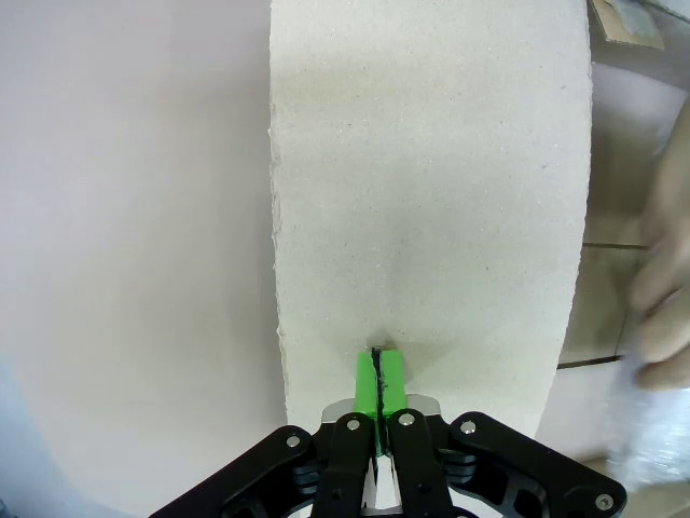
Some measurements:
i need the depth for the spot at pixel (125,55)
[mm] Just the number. 217
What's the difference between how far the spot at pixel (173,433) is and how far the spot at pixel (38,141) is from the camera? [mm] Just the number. 75
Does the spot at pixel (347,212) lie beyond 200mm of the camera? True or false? false
